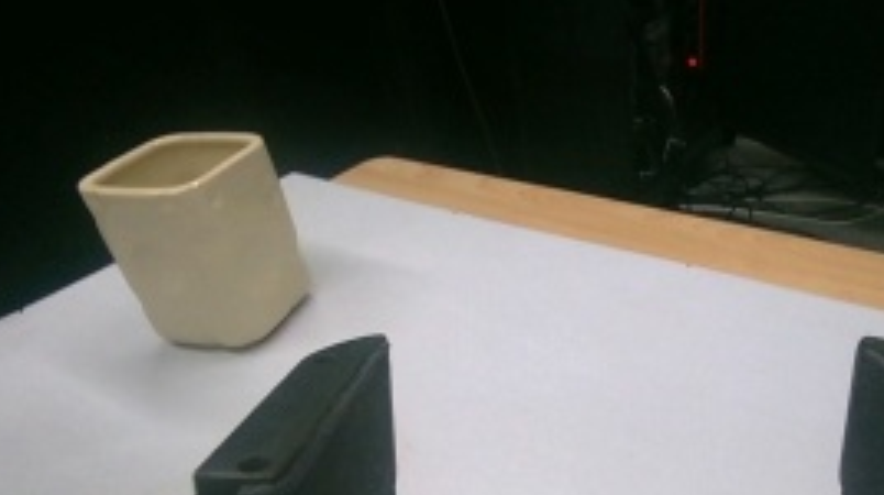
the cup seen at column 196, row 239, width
Just about 10.0 cm.
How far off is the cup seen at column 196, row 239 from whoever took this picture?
Approximately 38.8 cm.
